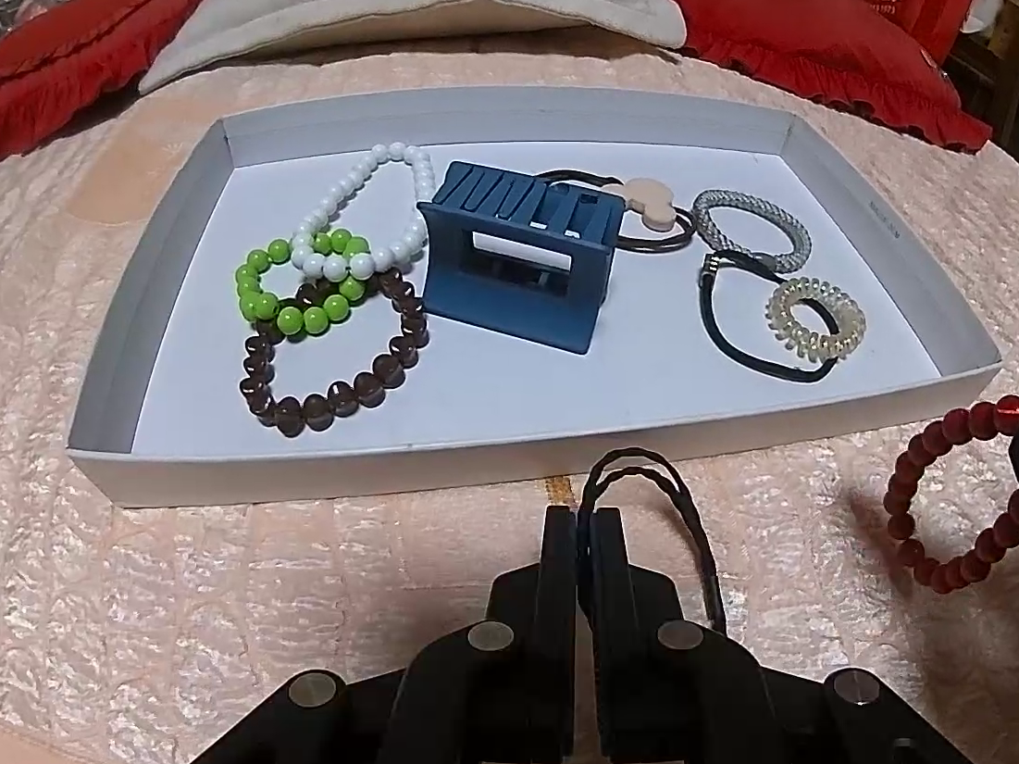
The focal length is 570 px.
Question: If the blue rack at pixel [493, 288] were picked up and set down at the white tray at pixel [165, 426], which way would it have moved across the image: left or right?
Answer: Left.

Question: In the image, is the blue rack at pixel [493, 288] down or up with respect to the white tray at pixel [165, 426]?
Answer: Up.

Question: Would a finger opening of 30 mm be too small for the blue rack at pixel [493, 288]? (yes/no)
Answer: Yes.

